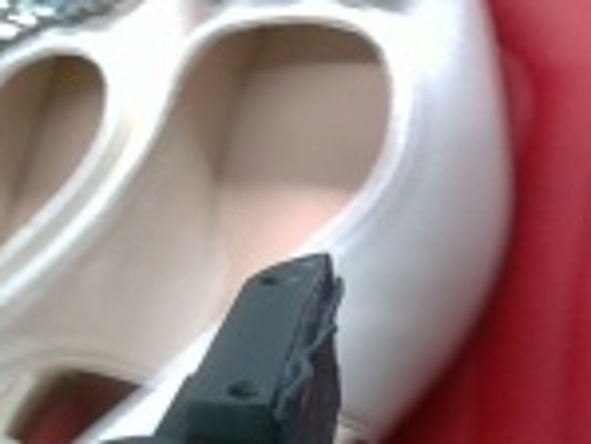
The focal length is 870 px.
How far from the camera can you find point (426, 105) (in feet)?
0.534

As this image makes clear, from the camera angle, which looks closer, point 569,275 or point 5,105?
point 569,275

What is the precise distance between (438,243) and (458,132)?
0.072ft

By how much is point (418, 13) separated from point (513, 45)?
4.3 centimetres

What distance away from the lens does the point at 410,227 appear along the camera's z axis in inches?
6.37

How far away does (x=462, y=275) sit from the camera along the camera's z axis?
171 millimetres

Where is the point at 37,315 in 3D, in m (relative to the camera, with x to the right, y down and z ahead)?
(-0.053, 0.020, 0.191)

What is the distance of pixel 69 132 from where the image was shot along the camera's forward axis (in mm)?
235

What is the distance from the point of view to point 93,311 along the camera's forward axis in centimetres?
19.4

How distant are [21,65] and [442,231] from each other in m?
0.119

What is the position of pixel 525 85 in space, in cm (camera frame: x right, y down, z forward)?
(5.4, -3.2, 19.9)

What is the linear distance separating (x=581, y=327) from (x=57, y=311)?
0.365 feet

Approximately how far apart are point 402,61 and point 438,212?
3.0cm

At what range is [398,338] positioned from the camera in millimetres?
165

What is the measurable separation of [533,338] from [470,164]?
0.042 m

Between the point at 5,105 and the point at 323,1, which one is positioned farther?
the point at 5,105

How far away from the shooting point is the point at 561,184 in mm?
187

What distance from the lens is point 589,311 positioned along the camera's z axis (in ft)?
0.572

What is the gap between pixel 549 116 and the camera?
19.3cm

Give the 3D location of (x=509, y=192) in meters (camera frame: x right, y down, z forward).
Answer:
(0.046, -0.006, 0.182)
